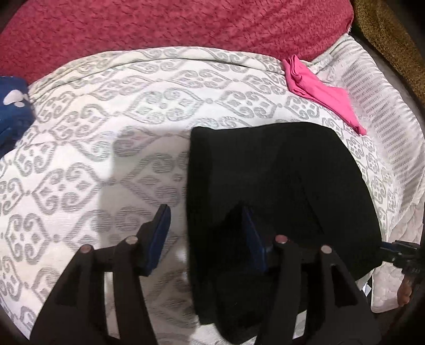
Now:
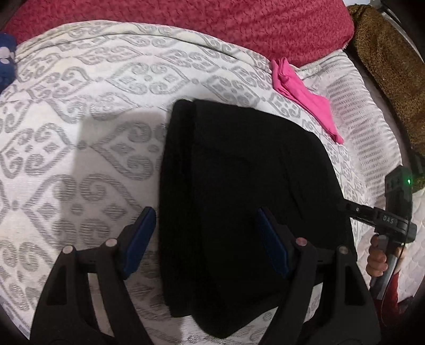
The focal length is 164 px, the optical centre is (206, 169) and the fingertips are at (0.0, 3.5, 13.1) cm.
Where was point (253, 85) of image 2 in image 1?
[268, 92]
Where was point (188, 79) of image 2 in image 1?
[202, 100]
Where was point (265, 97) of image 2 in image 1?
[281, 103]
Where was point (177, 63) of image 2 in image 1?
[189, 85]
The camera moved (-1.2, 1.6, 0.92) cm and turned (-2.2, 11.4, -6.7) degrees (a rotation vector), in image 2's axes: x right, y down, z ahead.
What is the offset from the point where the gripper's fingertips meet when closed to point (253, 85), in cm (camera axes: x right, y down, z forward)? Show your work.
Same point in image 1: (268, 92)
Lens distortion: too large to triangulate
Depth ≈ 27.0 cm
Right of the camera ≈ 8.8 cm
Down from the camera ≈ -15.8 cm
Offset = (right, down, depth) − fingertips = (8.8, -15.8, 27.0) − (0.0, 3.5, 13.1) = (8.8, -19.3, 13.9) cm
Is that point where the fingertips would close? no
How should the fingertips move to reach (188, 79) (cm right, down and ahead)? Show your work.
Same point in image 1: (202, 100)
Lens distortion: too large to triangulate
Depth ≈ 20.7 cm
Right of the camera ≈ -2.6 cm
Down from the camera ≈ -12.8 cm
Offset = (right, down, depth) − fingertips = (-2.6, -12.8, 20.7) − (0.0, 3.5, 13.1) = (-2.6, -16.3, 7.6) cm
Is that point where the fingertips would close? no
